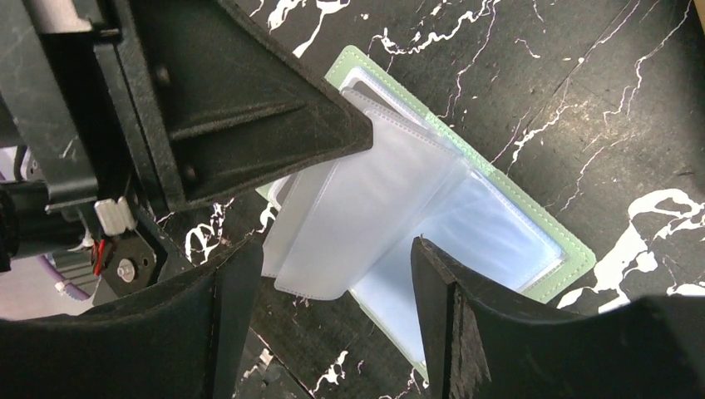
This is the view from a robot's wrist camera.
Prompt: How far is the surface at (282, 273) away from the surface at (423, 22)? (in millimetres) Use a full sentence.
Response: The surface at (282, 273) and the surface at (423, 22) are 141 millimetres apart.

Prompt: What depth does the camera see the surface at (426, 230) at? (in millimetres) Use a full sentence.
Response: In this image, the depth of the surface at (426, 230) is roughly 181 millimetres.

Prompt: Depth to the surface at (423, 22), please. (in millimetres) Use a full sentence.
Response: The camera sees the surface at (423, 22) at a depth of 179 millimetres.

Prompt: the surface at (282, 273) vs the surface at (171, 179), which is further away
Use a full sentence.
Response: As for the surface at (282, 273) and the surface at (171, 179), the farther away is the surface at (282, 273).

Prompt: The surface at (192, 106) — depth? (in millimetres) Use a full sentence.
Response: From the look of it, the surface at (192, 106) is 110 millimetres from the camera.

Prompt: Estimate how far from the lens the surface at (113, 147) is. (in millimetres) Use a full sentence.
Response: In this image, the depth of the surface at (113, 147) is roughly 98 millimetres.

